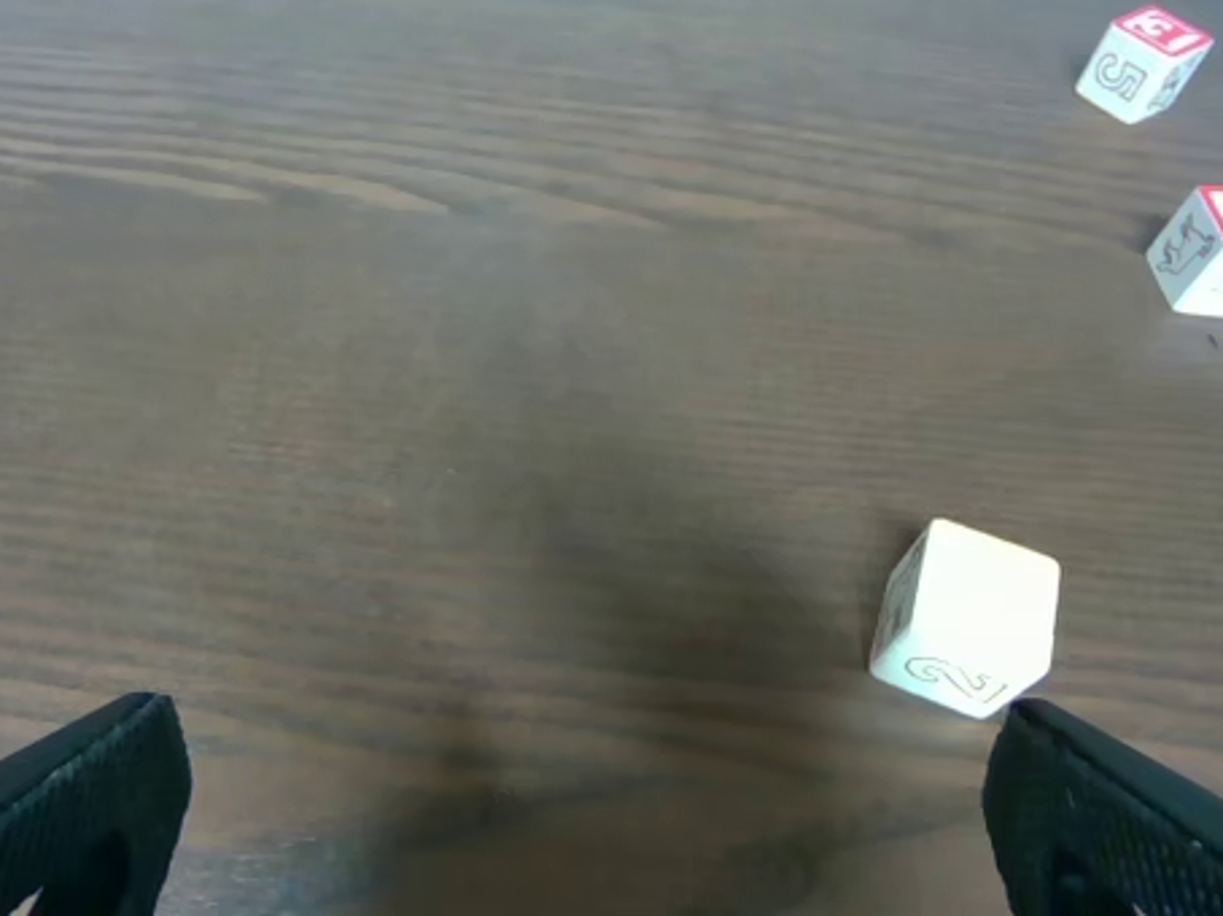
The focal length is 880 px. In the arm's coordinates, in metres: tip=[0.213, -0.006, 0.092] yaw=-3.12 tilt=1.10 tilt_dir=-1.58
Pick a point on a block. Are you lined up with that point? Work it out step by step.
Block: at (971, 591)
Going straight down, the gripper lands at: (537, 897)
Gap right in the image: about 0.091 m
Gap up in the image: about 0.056 m
Image right, in the arm's axes = (cos(yaw), sin(yaw)) = (cos(-3.12), sin(-3.12)) = (-1.000, -0.022)
Image up, in the arm's axes = (-sin(yaw), cos(yaw)) = (0.022, -1.000)
Move = gap right * image right + gap up * image up = 0.091 * (-1.000, -0.022) + 0.056 * (0.022, -1.000) = (-0.090, -0.058) m
Target = tip + move = (0.213, -0.006) + (-0.090, -0.058) = (0.123, -0.064) m
Distance to move = sqrt((-0.090)^2 + (-0.058)^2) = 0.107 m
Lined up (within 0.02 m)? 0.107 >= 0.02, so no
